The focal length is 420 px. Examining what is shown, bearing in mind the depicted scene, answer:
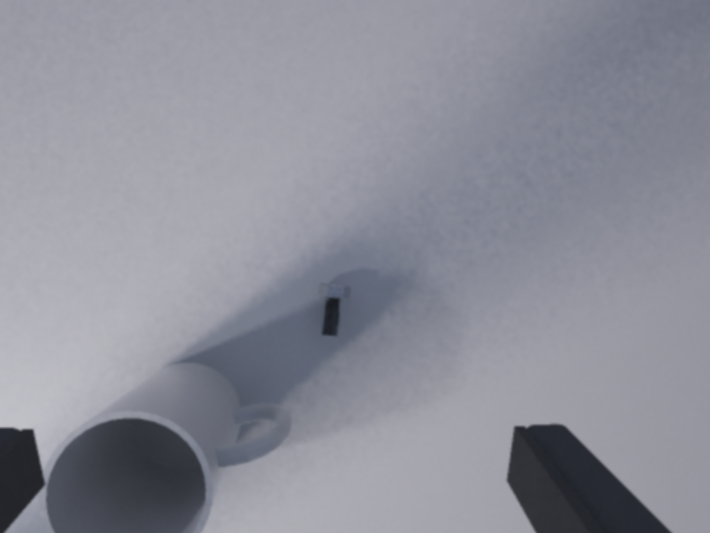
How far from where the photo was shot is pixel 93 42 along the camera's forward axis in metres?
0.272

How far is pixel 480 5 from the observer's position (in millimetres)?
311

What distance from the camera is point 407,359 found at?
0.299 m

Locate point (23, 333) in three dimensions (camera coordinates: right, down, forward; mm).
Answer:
(-218, 44, 262)

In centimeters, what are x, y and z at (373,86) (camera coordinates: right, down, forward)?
(1.3, -12.7, 29.9)

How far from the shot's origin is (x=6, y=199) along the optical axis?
26.2 centimetres

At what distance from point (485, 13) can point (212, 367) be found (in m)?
0.319

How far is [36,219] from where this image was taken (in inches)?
10.42

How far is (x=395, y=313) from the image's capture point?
0.979ft

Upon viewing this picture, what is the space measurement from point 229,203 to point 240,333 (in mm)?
90

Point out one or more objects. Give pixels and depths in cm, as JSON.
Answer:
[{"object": "bolt", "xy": [332, 306], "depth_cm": 27.8}, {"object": "mug", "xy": [149, 472], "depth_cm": 25.6}]

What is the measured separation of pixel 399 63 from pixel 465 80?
4.9 cm

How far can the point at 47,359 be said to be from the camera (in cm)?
26.4

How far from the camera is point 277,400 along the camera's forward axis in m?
0.285
